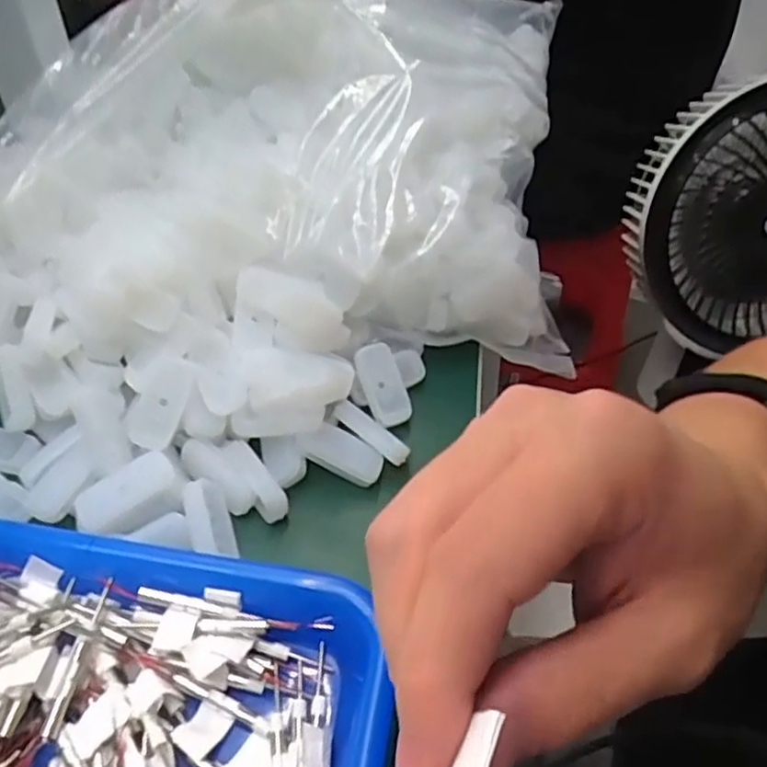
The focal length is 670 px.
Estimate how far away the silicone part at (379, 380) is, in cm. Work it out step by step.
Edge pixels: (367, 345), (398, 425)
Physical size ~ 4.4 cm
Apparent size = sqrt((398 - 367)**2 + (425 - 345)**2) = 86 px
Distance from the camera = focal length * physical size / apparent size = 670 * 4.4 / 86 = 34.3 cm
